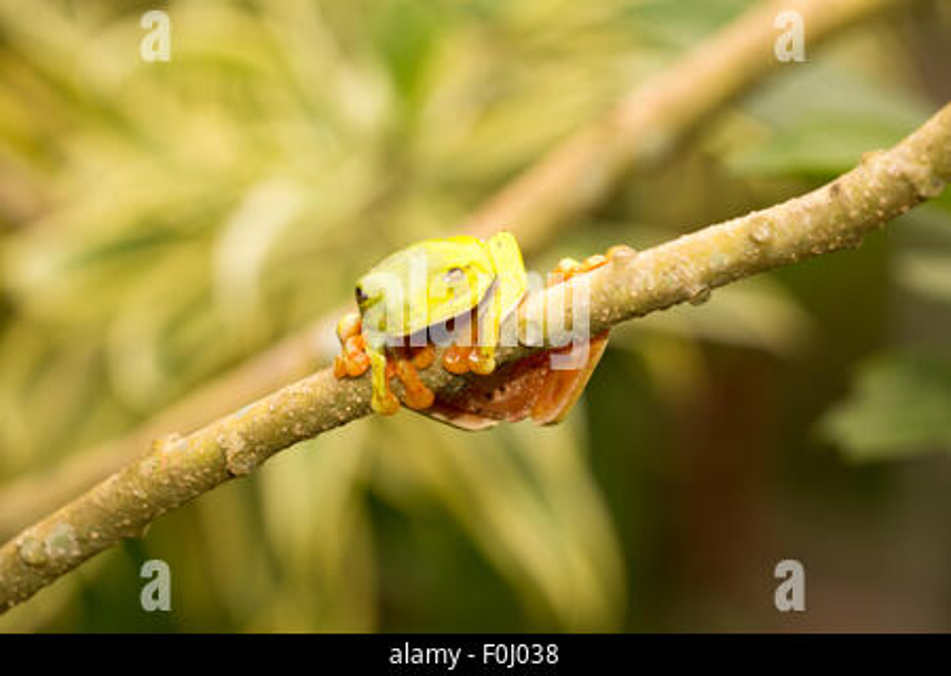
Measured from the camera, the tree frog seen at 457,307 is 28.0 centimeters away.
